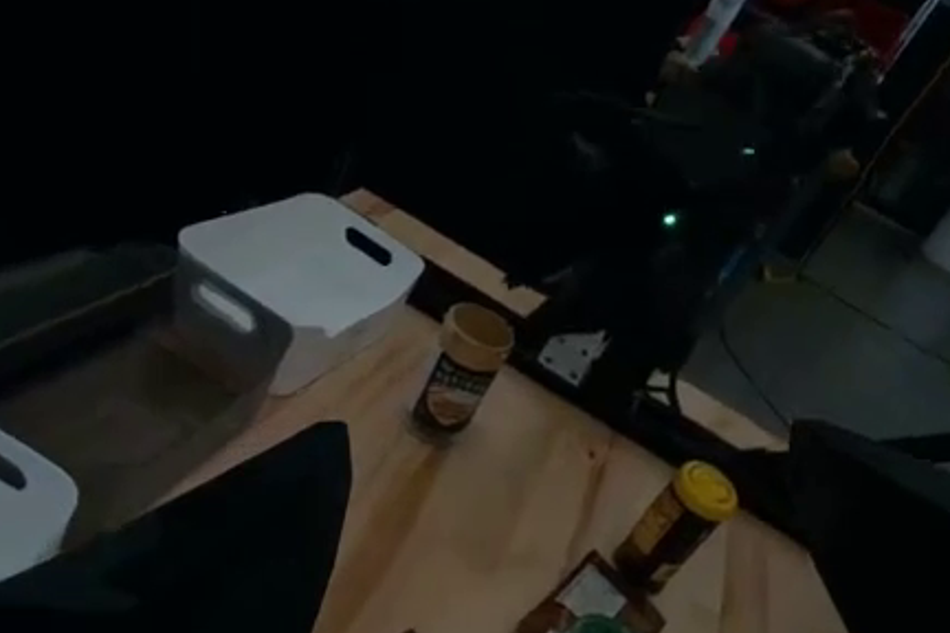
**Question:** What does the yellow-lidded spice jar at (696, 502) measure across in inches?
**Answer:** 2 in

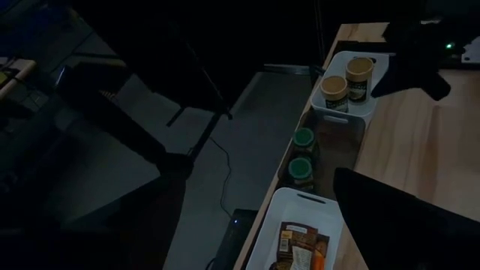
**Question:** What does the small tan-lidded jar at (334, 83) measure across in inches?
**Answer:** 2 in

